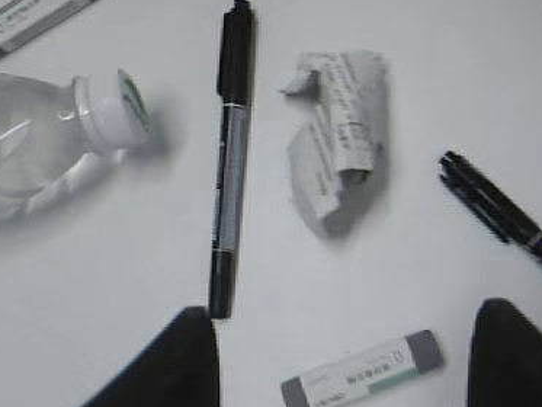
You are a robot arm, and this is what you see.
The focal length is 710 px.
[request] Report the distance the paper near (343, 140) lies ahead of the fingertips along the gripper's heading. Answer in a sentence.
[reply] Counting only the direction the gripper points, the paper near (343, 140) is ahead of the jaw tips by 14.6 centimetres.
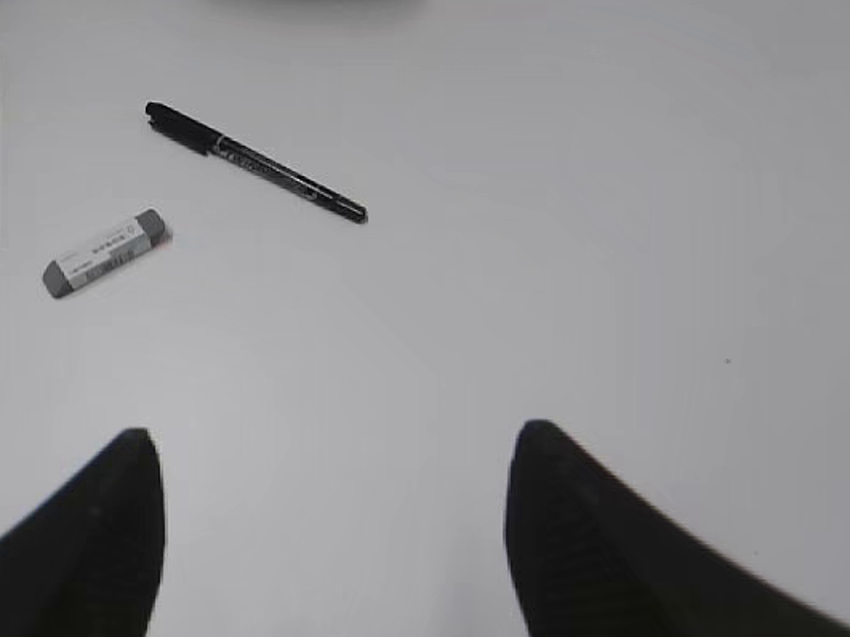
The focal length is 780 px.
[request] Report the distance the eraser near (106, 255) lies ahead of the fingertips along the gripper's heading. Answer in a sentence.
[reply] Counting only the direction the gripper points, the eraser near (106, 255) is ahead of the jaw tips by 26.9 centimetres.
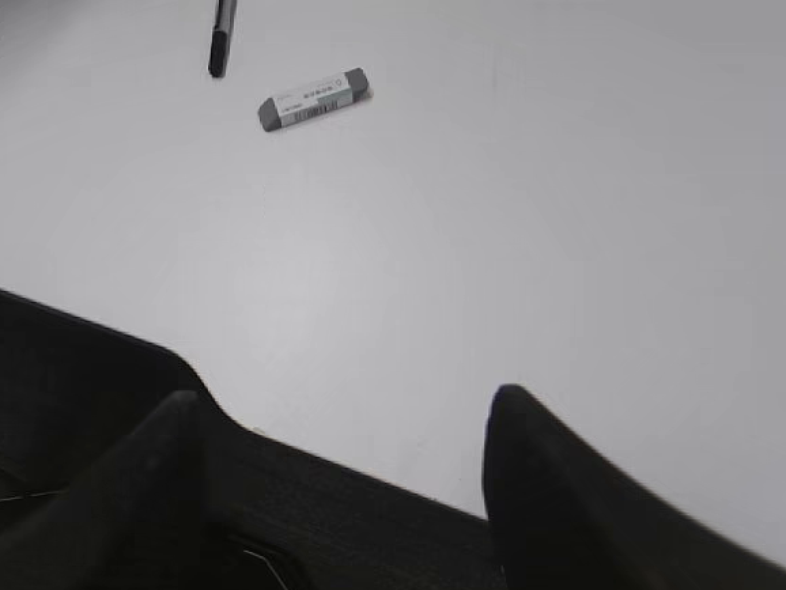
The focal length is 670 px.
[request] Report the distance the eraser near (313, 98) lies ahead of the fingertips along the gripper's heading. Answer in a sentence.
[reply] Counting only the direction the gripper points, the eraser near (313, 98) is ahead of the jaw tips by 29.0 centimetres.
